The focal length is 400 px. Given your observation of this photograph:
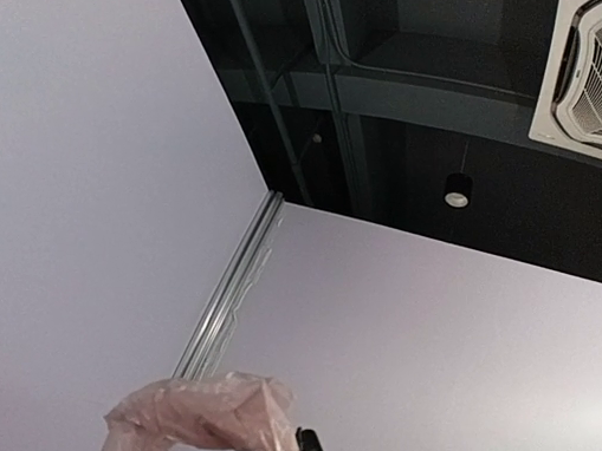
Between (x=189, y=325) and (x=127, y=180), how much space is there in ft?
1.009

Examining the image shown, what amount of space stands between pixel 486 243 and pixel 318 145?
171.8cm

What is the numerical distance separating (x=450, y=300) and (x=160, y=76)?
0.576 meters

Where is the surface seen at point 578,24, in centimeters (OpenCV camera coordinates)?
(104.1, -76.2, 111.7)

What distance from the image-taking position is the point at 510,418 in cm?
52.0

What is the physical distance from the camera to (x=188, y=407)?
0.252 feet

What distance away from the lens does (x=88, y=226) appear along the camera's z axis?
0.431 m

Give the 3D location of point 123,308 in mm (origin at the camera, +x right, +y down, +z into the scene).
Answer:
(-249, 116, 512)

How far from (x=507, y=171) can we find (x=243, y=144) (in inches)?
94.19

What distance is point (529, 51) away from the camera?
2020 mm

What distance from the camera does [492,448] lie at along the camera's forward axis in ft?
1.648

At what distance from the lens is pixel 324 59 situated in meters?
2.290

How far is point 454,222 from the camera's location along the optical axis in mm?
3307

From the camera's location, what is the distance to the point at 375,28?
2.414 meters

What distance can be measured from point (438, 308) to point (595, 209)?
2.443 m

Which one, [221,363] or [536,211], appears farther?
[536,211]

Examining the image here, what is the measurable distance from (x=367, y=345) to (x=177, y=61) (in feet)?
1.738

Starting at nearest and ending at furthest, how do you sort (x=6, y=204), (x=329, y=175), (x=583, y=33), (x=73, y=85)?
(x=6, y=204) → (x=73, y=85) → (x=583, y=33) → (x=329, y=175)

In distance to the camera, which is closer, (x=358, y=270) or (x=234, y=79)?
(x=358, y=270)

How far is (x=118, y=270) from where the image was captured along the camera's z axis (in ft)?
1.620

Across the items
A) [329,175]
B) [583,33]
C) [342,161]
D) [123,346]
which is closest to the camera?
[123,346]

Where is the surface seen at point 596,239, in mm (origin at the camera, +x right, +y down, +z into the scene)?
(2223, 76, 2434)

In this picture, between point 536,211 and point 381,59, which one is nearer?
point 381,59
